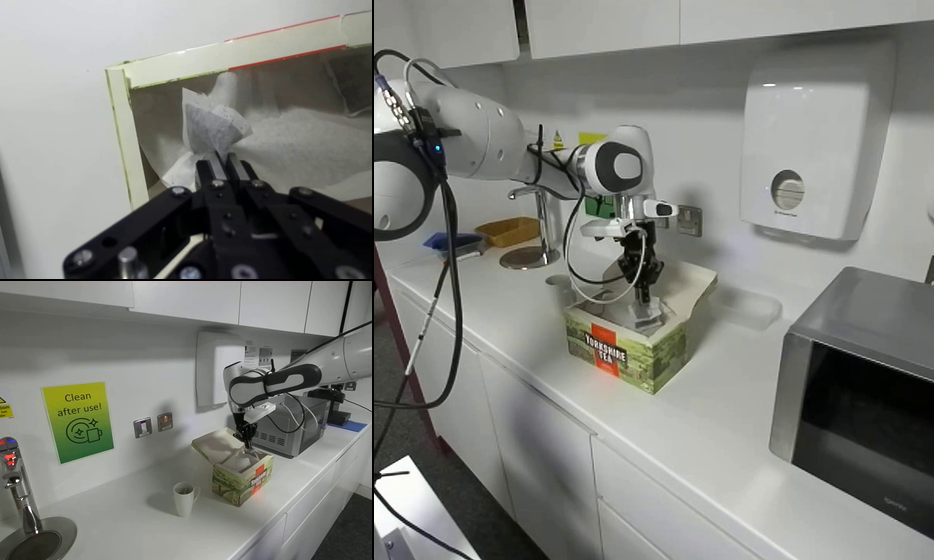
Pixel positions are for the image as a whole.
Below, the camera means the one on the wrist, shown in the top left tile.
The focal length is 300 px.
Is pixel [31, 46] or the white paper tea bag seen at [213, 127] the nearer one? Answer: The white paper tea bag seen at [213, 127].
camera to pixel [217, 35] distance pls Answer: 31.3 centimetres.
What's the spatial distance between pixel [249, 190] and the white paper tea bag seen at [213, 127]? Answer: 4.8 centimetres.
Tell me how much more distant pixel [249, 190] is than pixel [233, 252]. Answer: 4.2 centimetres.
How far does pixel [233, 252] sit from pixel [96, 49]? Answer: 31.3 centimetres.
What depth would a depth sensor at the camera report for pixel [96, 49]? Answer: 33.9 centimetres.
